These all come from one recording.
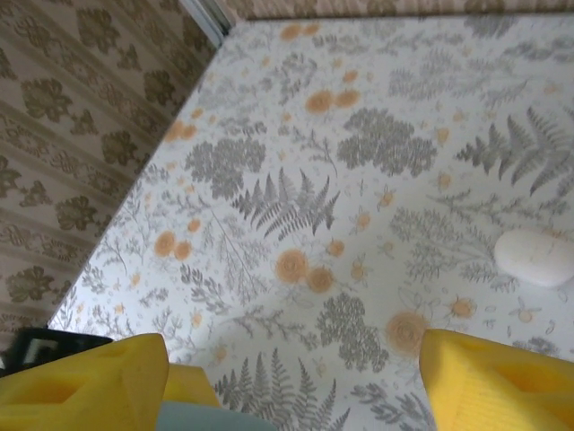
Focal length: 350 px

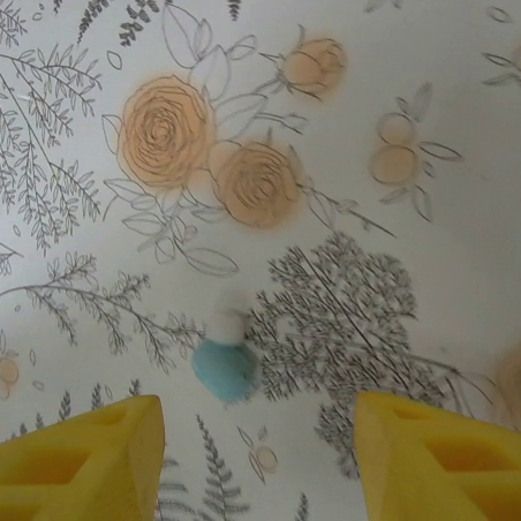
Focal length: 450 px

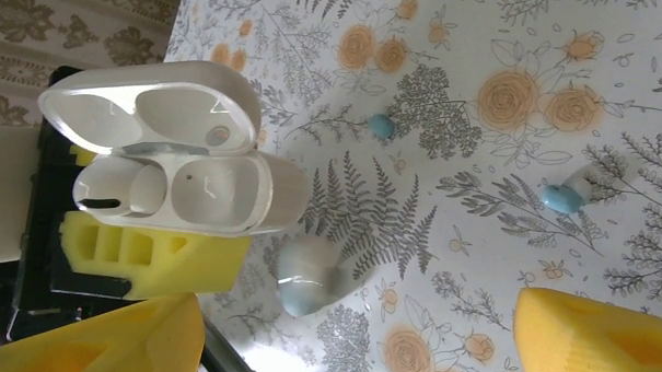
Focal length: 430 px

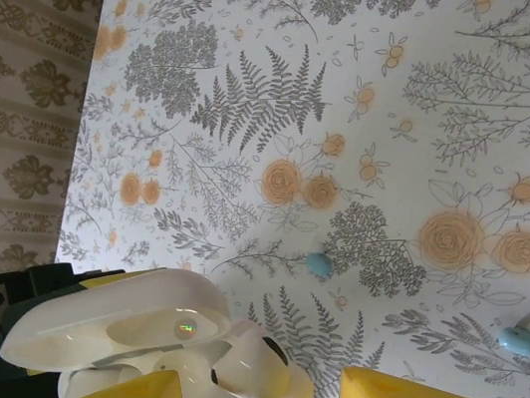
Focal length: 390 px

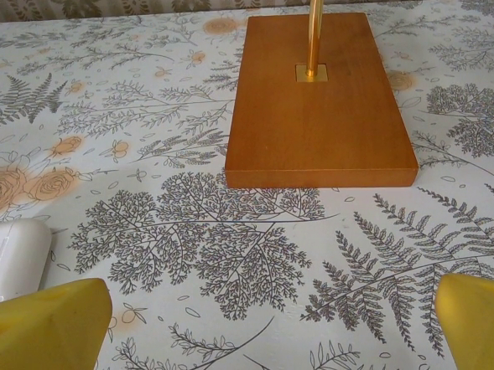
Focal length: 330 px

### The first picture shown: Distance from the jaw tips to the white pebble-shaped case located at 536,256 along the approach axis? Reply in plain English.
6.8 inches along the approach axis.

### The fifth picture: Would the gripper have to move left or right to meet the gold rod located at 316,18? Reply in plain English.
For the gold rod located at 316,18, it's right.

